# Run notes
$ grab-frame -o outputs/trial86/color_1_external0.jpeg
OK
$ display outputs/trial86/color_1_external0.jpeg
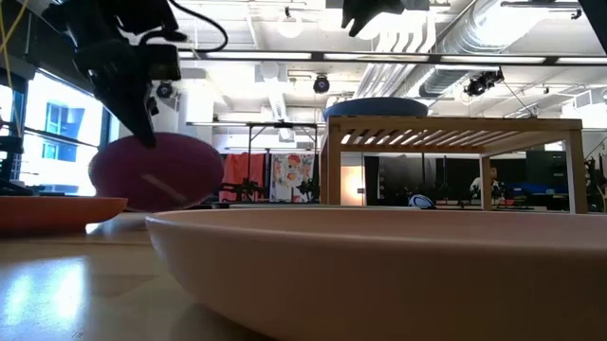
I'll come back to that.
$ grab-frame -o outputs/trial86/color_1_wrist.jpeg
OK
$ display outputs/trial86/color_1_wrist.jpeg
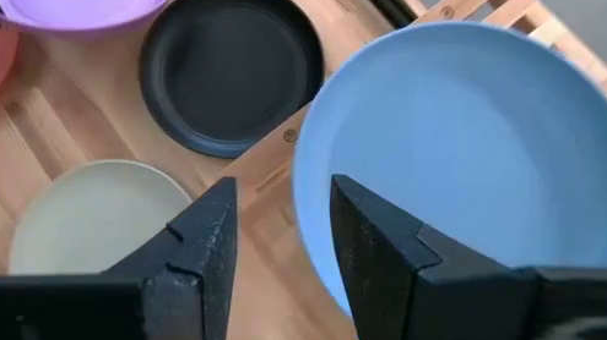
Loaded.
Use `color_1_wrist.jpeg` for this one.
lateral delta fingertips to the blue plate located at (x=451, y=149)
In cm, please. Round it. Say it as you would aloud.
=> right by twelve centimetres
